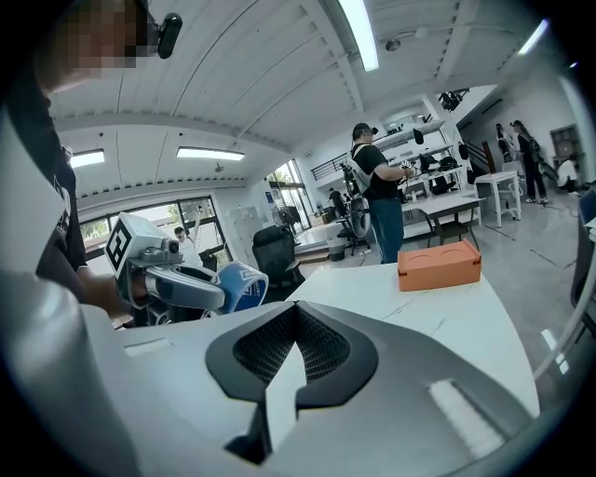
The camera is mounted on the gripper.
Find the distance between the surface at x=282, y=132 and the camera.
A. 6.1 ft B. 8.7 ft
B
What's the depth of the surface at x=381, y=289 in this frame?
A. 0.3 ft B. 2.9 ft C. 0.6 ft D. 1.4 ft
D
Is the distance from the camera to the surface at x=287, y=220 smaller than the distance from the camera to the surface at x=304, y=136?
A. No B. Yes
A
